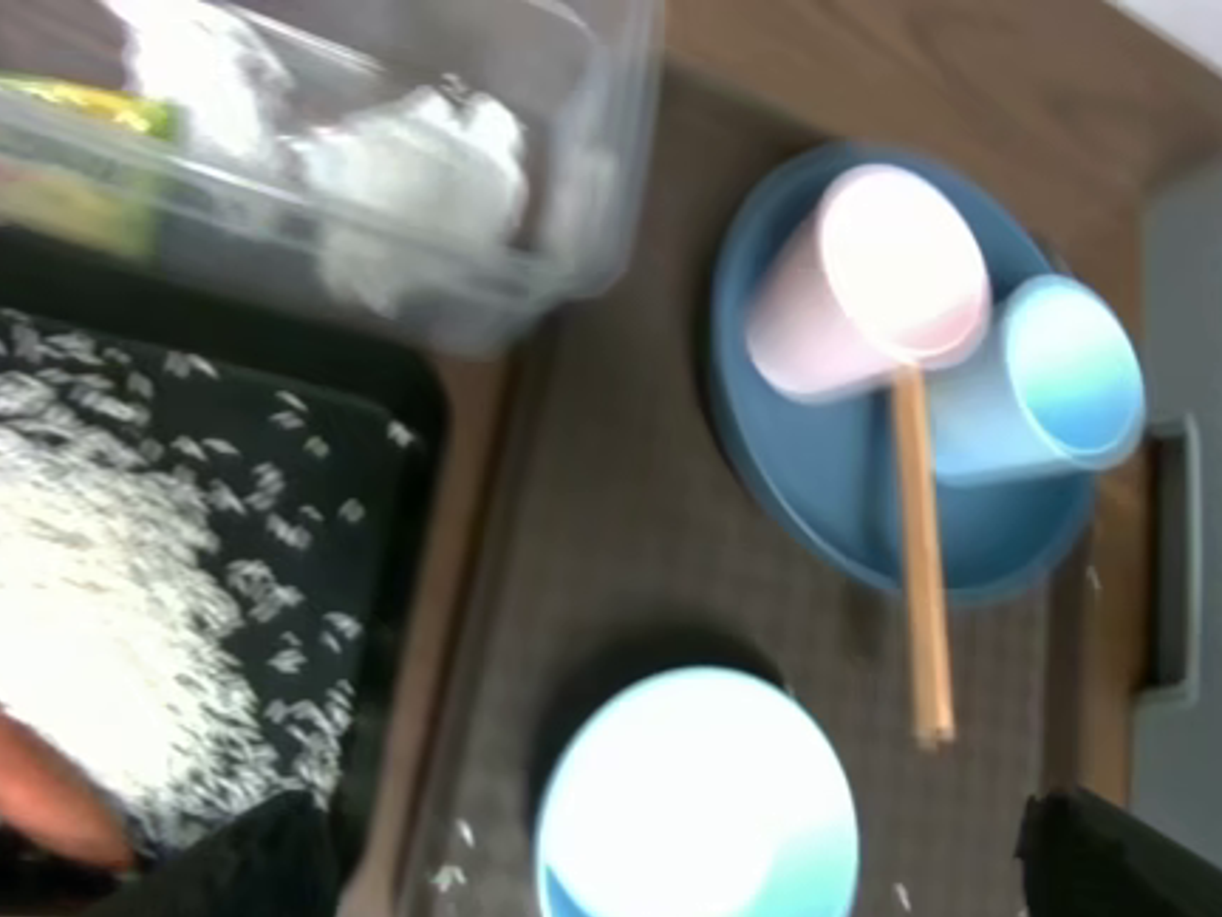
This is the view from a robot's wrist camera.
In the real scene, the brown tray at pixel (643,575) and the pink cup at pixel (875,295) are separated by 14.2 centimeters, point to point.
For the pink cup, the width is 9.3 centimeters.
